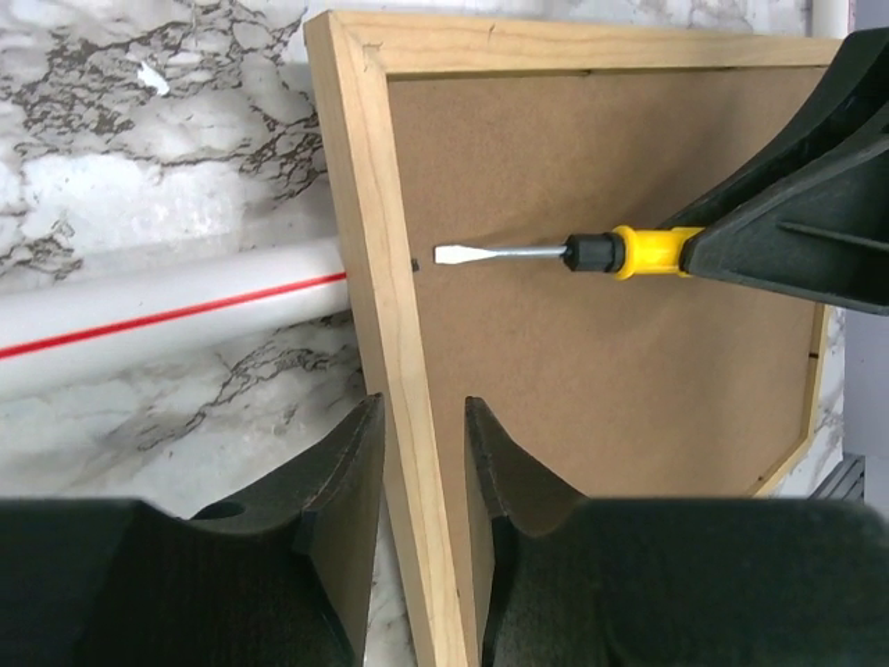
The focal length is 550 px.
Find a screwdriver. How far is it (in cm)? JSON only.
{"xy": [625, 250], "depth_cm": 19.2}
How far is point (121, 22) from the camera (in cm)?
15.1
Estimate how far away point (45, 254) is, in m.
0.145
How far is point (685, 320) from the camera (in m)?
0.311
